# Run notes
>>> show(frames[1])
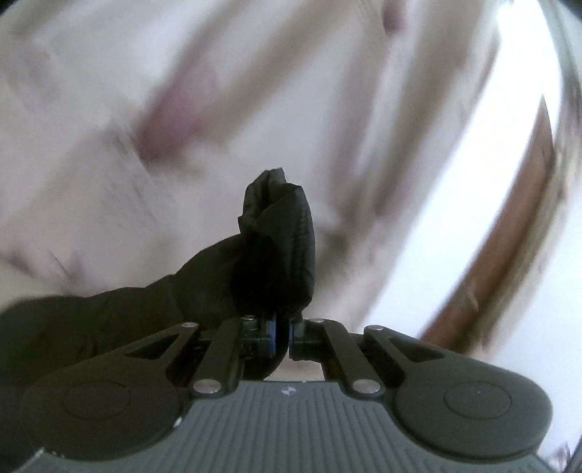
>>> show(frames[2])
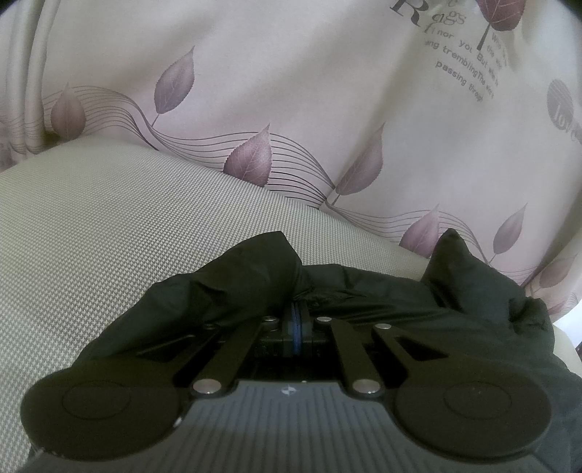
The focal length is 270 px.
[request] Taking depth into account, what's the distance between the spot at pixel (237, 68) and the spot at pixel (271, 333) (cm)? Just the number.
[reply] 32
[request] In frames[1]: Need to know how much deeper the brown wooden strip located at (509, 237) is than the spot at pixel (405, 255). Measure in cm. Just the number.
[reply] 21
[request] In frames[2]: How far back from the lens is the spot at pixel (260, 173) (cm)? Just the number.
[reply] 34
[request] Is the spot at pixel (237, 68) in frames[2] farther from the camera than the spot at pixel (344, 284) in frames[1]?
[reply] no
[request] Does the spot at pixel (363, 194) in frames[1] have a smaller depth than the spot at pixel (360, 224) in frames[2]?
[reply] no
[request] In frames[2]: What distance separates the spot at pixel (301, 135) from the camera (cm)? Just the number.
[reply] 32
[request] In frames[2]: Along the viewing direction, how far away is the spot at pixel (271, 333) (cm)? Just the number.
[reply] 10
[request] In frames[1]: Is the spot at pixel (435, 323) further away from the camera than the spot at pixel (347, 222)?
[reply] yes
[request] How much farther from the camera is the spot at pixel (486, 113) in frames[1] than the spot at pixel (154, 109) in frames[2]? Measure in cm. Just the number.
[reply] 24
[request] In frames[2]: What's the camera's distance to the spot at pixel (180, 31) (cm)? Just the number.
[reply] 25
